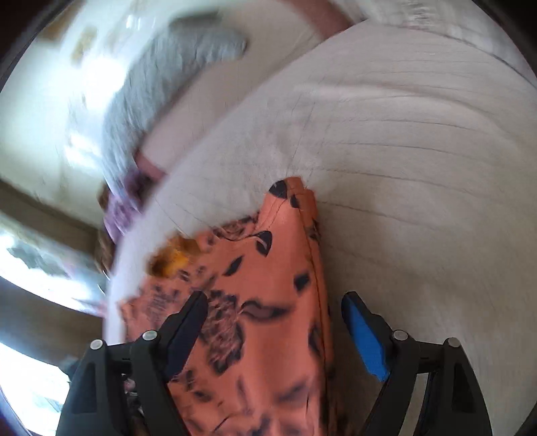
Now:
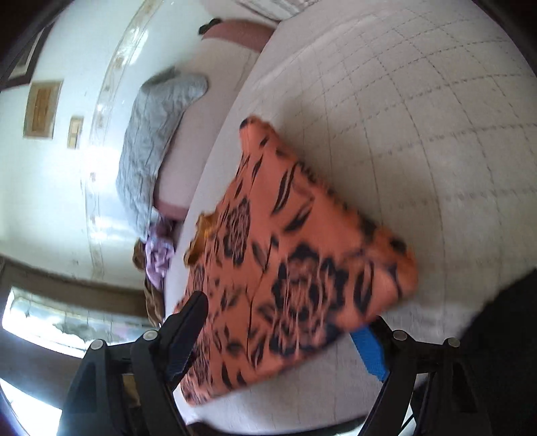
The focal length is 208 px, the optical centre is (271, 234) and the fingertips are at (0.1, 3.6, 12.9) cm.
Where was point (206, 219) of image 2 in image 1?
[182, 243]
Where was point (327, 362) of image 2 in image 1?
out of view
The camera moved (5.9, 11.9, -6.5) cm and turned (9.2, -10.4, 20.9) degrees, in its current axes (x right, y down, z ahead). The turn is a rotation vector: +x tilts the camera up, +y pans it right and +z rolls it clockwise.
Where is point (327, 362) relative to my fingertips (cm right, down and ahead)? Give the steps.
Match in image 1: out of view, so can't triangulate
Depth by eye ≈ 13.2 cm
Right of the camera ≈ 4.2 cm
Down from the camera ≈ 9.8 cm
From the fingertips = (right, down, depth) - fingertips = (4.2, 9.8, 13.2) - (0.1, 3.6, 12.9) = (4.1, 6.2, 0.3) cm
Is that point where the fingertips would close? no
